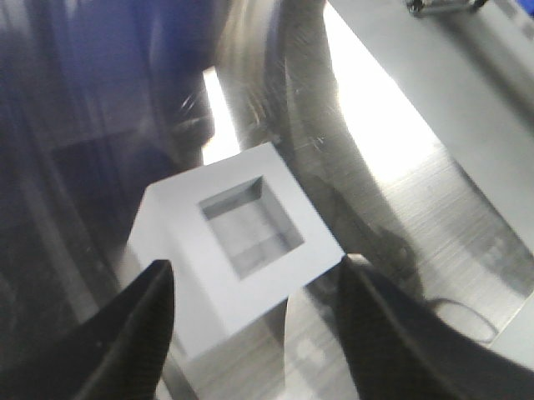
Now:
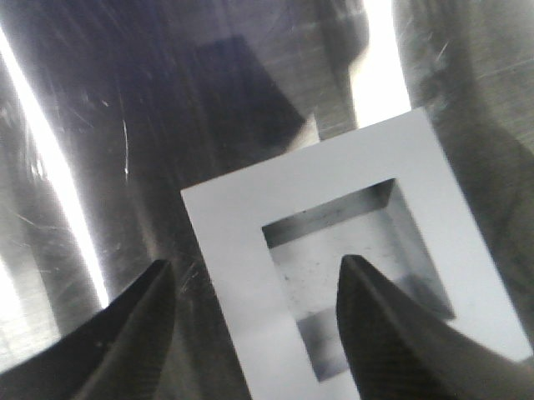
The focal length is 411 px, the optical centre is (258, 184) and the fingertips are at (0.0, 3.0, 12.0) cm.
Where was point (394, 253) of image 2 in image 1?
[268, 222]
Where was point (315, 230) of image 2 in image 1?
[225, 212]
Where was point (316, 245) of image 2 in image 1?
[227, 219]
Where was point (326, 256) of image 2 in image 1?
[233, 224]
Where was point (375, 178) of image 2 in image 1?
[252, 177]
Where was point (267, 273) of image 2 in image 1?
[205, 228]
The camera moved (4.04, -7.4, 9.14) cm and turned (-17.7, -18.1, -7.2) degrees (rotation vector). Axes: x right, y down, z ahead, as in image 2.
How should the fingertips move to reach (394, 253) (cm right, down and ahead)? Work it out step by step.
Match in image 1: (268, 222)
Lens distortion: small
Without the rotation = (268, 222) rotated by (17.7, 18.1, 7.2) degrees = (409, 101)
Parallax in y = 101 - 253 = -152 px
Pixels from centre = 101 - 184 = -83 px
Depth = (focal length × move down - pixels from centre × move ahead) / parallax = (411 × (-7.4) - (-83) × 9.14) / (-152) = (-3041.4 - (-758.62)) / (-152) = -2282.78 / (-152) = 15.0 cm
Right of the camera = (x - centre x) × depth / focal length = (394 - 258) × 15.0 / 411 = 5.0 cm
Down from the camera = (y - centre y) × depth / focal length = (253 - 184) × 15.0 / 411 = 2.5 cm
From the fingertips = (right, down, depth) - fingertips = (5.0, 2.5, 15.0) - (0.0, 3.0, 12.0) = (5.0, -0.5, 3.0) cm
Would closing now pinch that exact spot? no
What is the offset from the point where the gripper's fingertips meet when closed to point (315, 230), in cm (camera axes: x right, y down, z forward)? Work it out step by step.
Match in image 1: (225, 212)
Lens distortion: small
Without the rotation = (225, 212) rotated by (17.7, 18.1, 7.2) degrees = (363, 85)
Parallax in y = 85 - 230 = -145 px
Pixels from centre = 85 - 184 = -99 px
Depth = (focal length × move down - pixels from centre × move ahead) / parallax = (411 × (-7.4) - (-99) × 9.14) / (-145) = (-3041.4 - (-904.86)) / (-145) = -2136.54 / (-145) = 14.7 cm
Right of the camera = (x - centre x) × depth / focal length = (315 - 258) × 14.7 / 411 = 2.0 cm
Down from the camera = (y - centre y) × depth / focal length = (230 - 184) × 14.7 / 411 = 1.6 cm
From the fingertips = (right, down, depth) - fingertips = (2.0, 1.6, 14.7) - (0.0, 3.0, 12.0) = (2.0, -1.4, 2.7) cm
Would closing now pinch that exact spot? no
